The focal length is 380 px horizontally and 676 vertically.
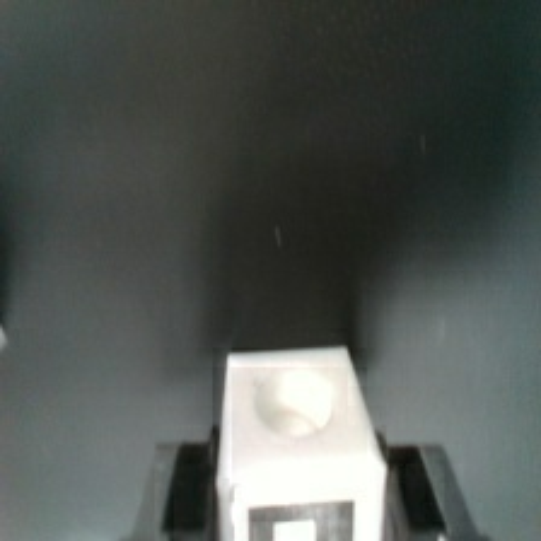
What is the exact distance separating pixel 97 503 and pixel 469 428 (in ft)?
0.330

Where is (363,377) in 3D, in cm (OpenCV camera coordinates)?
(2.3, 1.6, 10.0)

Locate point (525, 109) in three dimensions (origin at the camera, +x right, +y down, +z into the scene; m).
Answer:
(0.059, -0.021, 0.090)

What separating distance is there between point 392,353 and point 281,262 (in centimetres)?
3.2

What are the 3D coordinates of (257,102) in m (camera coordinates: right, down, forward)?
(-0.004, -0.021, 0.087)

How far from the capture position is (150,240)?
0.091m

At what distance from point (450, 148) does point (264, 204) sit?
0.147ft

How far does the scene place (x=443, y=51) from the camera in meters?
0.087

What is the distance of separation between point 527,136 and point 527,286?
0.022m

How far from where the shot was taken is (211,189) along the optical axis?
0.090 meters

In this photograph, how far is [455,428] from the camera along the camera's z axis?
0.103 m

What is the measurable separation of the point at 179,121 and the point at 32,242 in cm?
3.9

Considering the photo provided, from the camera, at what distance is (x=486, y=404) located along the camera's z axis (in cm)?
10.3

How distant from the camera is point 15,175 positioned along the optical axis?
0.286ft

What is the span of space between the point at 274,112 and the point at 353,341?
38 millimetres

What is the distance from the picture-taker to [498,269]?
9.6cm

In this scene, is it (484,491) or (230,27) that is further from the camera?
(484,491)

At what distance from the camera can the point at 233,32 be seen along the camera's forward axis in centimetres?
8.4

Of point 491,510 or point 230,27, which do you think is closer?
point 230,27

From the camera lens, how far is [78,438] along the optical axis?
0.099 m
